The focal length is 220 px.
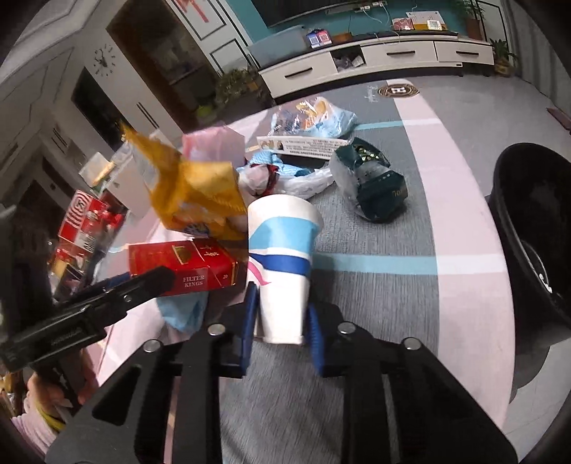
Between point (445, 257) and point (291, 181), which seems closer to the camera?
point (445, 257)

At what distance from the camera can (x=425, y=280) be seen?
0.131 metres

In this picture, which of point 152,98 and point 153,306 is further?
point 152,98

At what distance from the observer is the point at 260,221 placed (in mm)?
128

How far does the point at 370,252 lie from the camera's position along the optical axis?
6.54 inches

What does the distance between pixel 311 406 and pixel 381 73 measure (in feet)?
6.282

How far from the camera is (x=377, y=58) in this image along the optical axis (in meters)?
1.141

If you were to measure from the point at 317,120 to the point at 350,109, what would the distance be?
0.307ft

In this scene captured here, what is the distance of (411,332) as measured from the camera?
0.117 metres

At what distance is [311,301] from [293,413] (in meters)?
0.093

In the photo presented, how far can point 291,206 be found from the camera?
127 mm

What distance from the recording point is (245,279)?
0.204 meters

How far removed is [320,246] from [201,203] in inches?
4.18

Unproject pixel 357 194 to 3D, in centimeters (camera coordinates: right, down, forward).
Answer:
(5.6, -2.8, 15.9)

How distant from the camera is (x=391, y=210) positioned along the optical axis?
162 millimetres

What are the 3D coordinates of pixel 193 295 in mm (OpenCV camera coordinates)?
(-82, 58, 184)

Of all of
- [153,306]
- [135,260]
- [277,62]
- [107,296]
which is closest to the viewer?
[107,296]

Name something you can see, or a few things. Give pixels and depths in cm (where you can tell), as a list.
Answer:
- paper cup [282, 264]: 11.2 cm
- black bin [535, 250]
- grey mat [375, 250]: 16.5 cm
